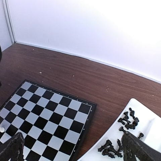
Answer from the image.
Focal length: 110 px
Prompt: Say how the jaws should travel, in their own frame, to arrive at the white tray at x=160, y=134. No need to be exact.
Response: right: 0.29m, then down: 0.18m, then forward: 0.10m

